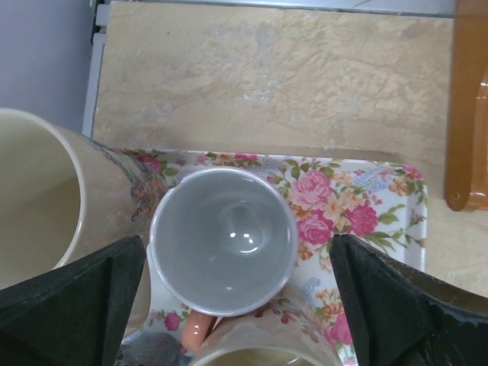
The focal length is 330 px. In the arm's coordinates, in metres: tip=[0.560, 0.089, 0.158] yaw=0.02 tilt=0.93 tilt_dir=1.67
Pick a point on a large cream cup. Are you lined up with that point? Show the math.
Large cream cup: at (0, 198)
Going straight down, the gripper lands at: (260, 230)
Gap right in the image ≈ -0.148 m
Gap up in the image ≈ 0.021 m
Image right, in the arm's axes = (cos(yaw), sin(yaw)) = (cos(0.02), sin(0.02)) = (1.000, 0.020)
Image up, in the arm's axes = (-sin(yaw), cos(yaw)) = (-0.020, 1.000)
Move = gap right × image right + gap up × image up = -0.148 × (1.000, 0.020) + 0.021 × (-0.020, 1.000) = (-0.148, 0.018) m
Goal = tip + move = (0.560, 0.089) + (-0.148, 0.018) = (0.412, 0.107) m
Length of the move = √((-0.148)² + 0.018²) = 0.149 m
Lined up (within 0.02 m)? 0.149 ≥ 0.02, so no
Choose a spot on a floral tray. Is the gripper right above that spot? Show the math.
Floral tray: at (377, 203)
Going straight down, the gripper lands at: (260, 230)
Gap right in the image ≈ 0.095 m
Gap up in the image ≈ 0.022 m
Image right, in the arm's axes = (cos(yaw), sin(yaw)) = (cos(0.02), sin(0.02)) = (1.000, 0.020)
Image up, in the arm's axes = (-sin(yaw), cos(yaw)) = (-0.020, 1.000)
Move = gap right × image right + gap up × image up = 0.095 × (1.000, 0.020) + 0.022 × (-0.020, 1.000) = (0.095, 0.024) m
Goal = tip + move = (0.560, 0.089) + (0.095, 0.024) = (0.655, 0.113) m
Length of the move = √(0.095² + 0.024²) = 0.098 m
Lined up (within 0.02 m)? 0.098 ≥ 0.02, so no
